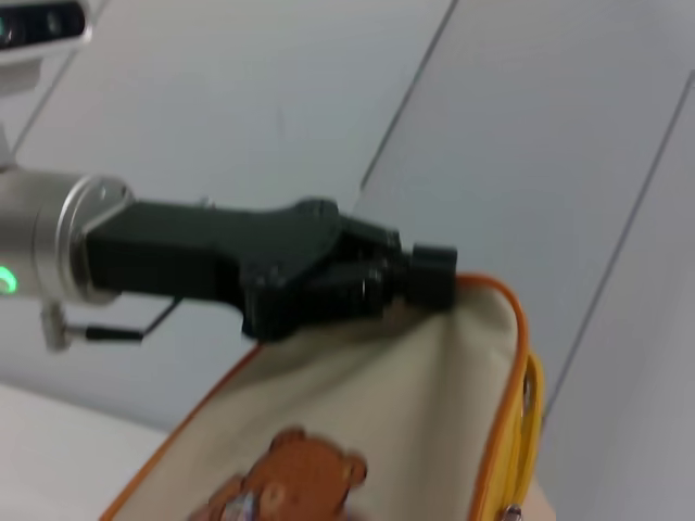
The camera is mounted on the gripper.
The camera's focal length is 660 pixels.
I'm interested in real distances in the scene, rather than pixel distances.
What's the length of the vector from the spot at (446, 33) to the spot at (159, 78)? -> Approx. 43.7 cm.
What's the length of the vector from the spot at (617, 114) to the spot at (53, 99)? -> Approx. 60.7 cm.
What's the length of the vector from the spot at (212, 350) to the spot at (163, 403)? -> Approx. 8.8 cm.
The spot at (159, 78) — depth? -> Approx. 75.5 cm.
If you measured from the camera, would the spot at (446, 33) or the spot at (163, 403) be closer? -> The spot at (163, 403).
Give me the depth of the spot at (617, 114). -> Approx. 73.5 cm.
